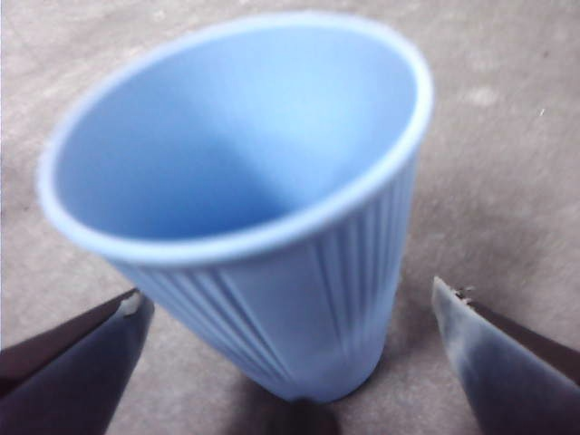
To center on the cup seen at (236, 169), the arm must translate left.
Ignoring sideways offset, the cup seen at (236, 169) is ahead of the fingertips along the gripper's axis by 2.2 cm.
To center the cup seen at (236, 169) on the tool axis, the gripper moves 2.1 cm to the left and 3.6 cm up.
